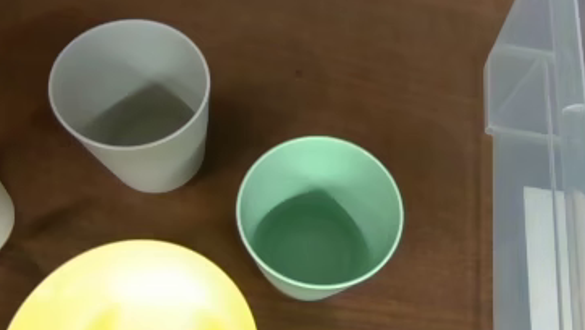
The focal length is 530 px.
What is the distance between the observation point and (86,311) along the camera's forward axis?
0.946ft

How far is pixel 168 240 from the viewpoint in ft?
1.066

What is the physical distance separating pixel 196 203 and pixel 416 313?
0.152m

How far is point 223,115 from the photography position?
14.35 inches

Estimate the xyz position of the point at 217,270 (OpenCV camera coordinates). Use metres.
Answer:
(-0.038, 0.054, 0.269)

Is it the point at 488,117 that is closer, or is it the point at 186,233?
the point at 186,233

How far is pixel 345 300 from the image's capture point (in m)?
0.314

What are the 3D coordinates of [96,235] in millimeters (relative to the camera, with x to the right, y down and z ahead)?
(-117, 43, 325)

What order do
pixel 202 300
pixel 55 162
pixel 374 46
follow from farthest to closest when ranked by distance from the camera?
pixel 374 46
pixel 55 162
pixel 202 300

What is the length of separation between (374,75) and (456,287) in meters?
0.162

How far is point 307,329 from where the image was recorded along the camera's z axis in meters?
0.306

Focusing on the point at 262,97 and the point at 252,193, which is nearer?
the point at 252,193

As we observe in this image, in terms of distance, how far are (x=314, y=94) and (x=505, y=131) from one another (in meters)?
0.133

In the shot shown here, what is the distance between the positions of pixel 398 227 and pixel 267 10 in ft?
0.755

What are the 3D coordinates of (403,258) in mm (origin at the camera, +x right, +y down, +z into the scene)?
(70, 59, 327)

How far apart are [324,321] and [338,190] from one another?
7.9 centimetres

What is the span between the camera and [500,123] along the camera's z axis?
34.8 centimetres

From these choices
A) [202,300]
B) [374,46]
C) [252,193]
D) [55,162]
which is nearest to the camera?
[252,193]

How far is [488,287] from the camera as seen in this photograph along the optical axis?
32.1cm

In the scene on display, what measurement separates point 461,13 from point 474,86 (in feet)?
0.228

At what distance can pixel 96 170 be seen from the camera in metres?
0.342

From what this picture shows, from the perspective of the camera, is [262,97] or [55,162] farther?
[262,97]

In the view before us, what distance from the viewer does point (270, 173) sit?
0.273 metres
